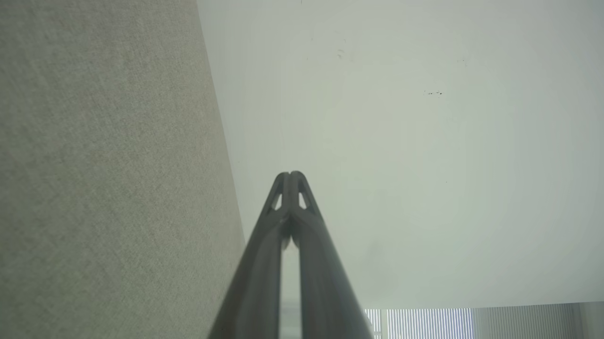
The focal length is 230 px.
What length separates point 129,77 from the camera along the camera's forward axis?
183 millimetres

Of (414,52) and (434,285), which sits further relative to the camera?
(434,285)

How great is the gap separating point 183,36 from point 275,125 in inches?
15.13

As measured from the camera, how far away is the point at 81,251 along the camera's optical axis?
14.2 centimetres

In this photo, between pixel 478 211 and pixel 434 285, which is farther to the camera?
pixel 434 285

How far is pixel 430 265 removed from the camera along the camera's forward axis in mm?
979

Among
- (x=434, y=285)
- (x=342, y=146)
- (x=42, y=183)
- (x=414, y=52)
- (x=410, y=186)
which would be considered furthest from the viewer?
(x=434, y=285)

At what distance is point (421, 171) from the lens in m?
0.762

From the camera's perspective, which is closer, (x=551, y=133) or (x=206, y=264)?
(x=206, y=264)

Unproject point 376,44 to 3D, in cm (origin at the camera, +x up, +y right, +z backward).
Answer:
(28.1, 18.3, -54.8)

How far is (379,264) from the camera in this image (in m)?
1.019

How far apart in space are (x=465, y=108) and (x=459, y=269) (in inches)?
28.76

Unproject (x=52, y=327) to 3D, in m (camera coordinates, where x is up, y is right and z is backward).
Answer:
(-0.098, -0.147, -0.123)

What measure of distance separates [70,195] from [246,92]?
0.506 metres

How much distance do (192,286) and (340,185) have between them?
22.57 inches

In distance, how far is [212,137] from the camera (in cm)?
36.3

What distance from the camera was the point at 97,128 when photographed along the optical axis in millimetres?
154

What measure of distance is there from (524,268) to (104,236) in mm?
1407

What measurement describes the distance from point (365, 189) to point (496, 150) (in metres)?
0.436

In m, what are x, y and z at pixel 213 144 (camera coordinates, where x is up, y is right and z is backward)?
(0.028, -0.139, -0.366)

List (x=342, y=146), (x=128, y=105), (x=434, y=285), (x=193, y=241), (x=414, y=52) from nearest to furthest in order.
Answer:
(x=128, y=105)
(x=193, y=241)
(x=414, y=52)
(x=342, y=146)
(x=434, y=285)

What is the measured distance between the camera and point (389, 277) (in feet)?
3.292

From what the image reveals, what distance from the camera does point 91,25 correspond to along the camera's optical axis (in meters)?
0.147
